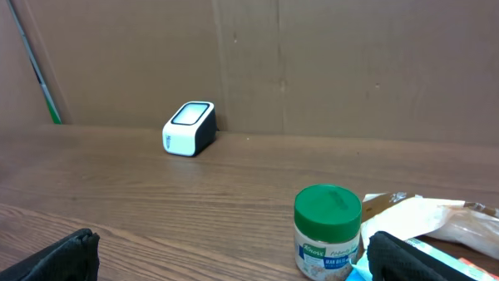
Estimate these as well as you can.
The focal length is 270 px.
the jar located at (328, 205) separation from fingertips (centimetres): 19.4
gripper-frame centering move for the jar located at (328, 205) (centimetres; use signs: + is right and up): [8.6, -9.4]
